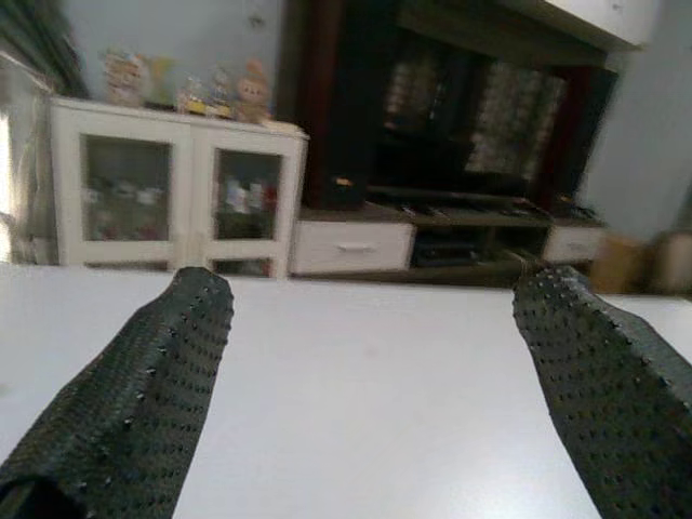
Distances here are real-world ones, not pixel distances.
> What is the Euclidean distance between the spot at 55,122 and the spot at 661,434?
1243 mm
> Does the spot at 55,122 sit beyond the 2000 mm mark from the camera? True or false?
false
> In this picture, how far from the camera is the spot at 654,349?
67 mm
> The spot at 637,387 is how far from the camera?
66 mm
